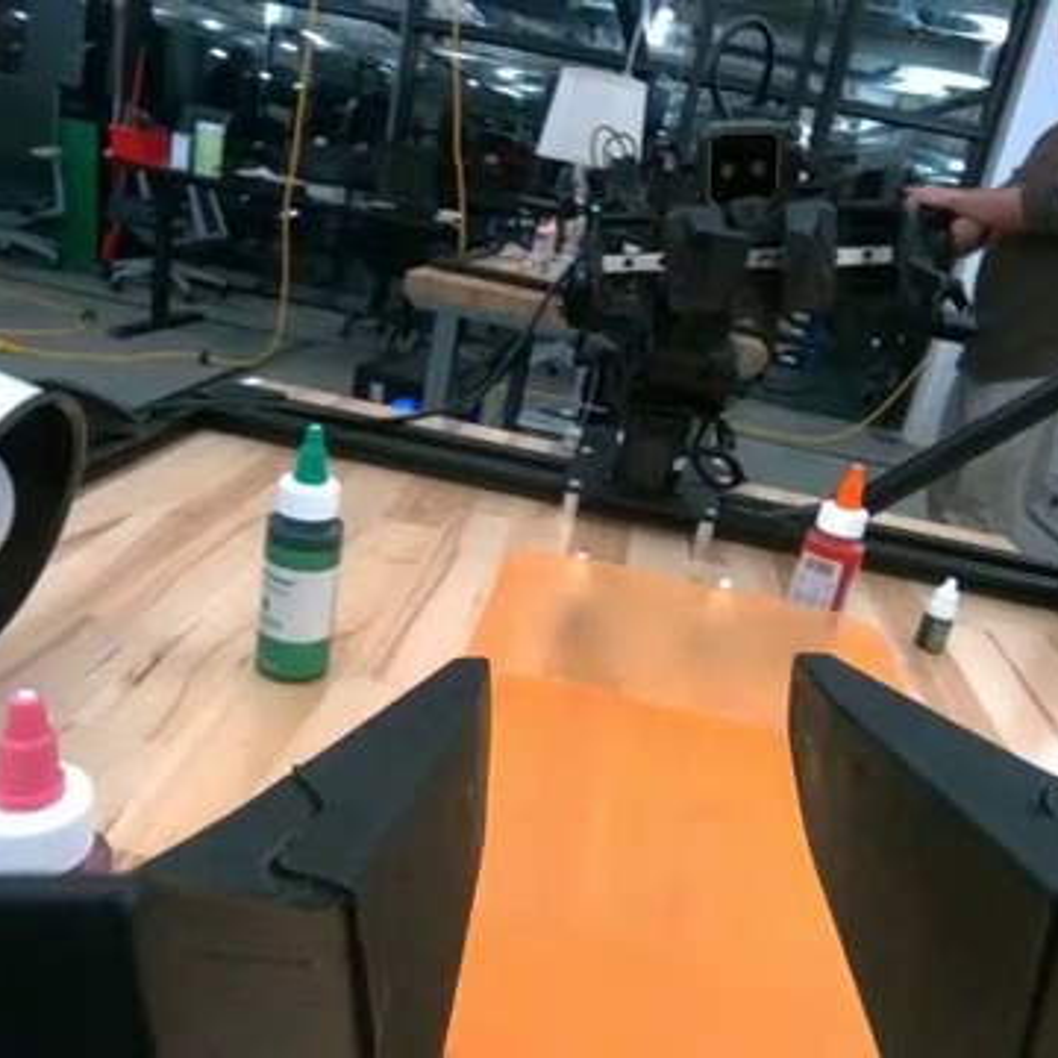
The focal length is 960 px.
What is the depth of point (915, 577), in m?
0.759
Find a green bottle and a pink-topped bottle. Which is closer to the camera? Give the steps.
Green bottle: at (304, 524), depth ~ 42.3 cm
Pink-topped bottle: at (22, 806), depth ~ 20.5 cm
Comparison: 20.5 < 42.3
Closer to the camera: pink-topped bottle
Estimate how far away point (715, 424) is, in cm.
78.0
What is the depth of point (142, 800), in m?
0.353
